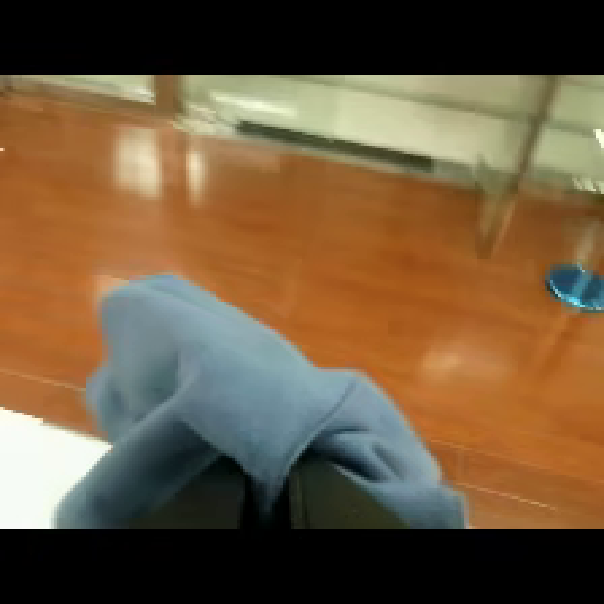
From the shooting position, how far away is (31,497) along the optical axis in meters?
0.724

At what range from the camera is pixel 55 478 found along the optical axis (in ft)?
2.438

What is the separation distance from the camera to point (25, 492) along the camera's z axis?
0.727 m

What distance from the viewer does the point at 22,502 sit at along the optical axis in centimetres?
71.8

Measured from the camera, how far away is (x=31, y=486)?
73.3 cm
